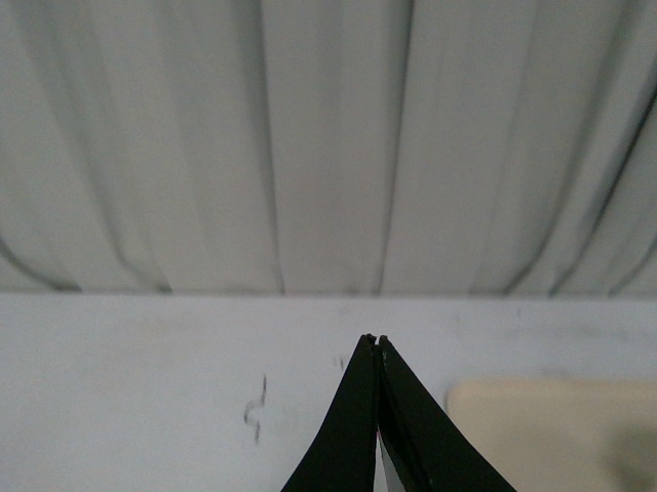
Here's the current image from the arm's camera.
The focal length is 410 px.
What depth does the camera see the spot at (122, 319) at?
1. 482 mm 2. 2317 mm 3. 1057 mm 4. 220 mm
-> 1
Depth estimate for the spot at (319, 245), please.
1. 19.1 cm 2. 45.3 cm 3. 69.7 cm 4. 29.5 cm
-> 2
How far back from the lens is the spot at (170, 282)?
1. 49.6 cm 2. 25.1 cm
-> 1
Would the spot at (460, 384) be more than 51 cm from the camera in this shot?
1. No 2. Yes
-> 1
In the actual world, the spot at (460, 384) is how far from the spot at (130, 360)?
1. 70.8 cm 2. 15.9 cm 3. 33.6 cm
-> 3
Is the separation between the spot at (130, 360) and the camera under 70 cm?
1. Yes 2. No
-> 1
